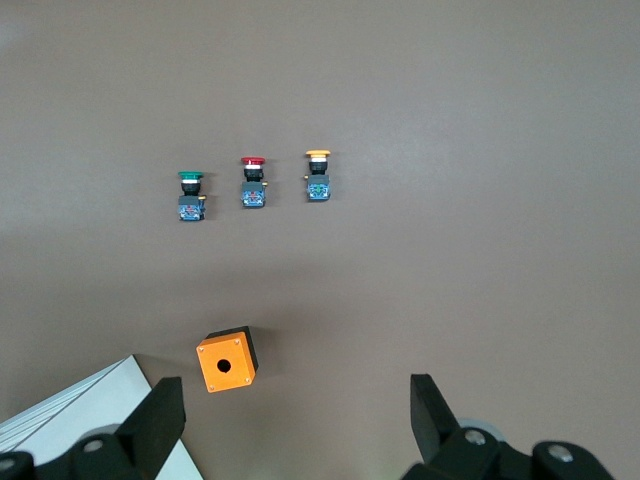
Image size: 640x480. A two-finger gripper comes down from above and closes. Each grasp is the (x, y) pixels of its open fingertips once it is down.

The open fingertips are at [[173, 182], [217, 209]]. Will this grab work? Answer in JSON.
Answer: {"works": true}

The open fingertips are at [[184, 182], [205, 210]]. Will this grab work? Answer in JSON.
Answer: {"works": false, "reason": "finger_hits_object"}

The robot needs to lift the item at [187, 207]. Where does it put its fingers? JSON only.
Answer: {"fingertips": [[191, 169], [198, 223]]}

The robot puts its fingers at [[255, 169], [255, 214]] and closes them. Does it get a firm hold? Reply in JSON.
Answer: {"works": false, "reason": "finger_hits_object"}

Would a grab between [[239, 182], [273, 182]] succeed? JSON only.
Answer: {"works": true}

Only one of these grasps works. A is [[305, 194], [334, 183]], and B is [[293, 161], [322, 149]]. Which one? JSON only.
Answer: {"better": "A", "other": "finger_hits_object"}

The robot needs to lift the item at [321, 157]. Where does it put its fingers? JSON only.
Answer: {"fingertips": [[303, 176], [335, 176]]}

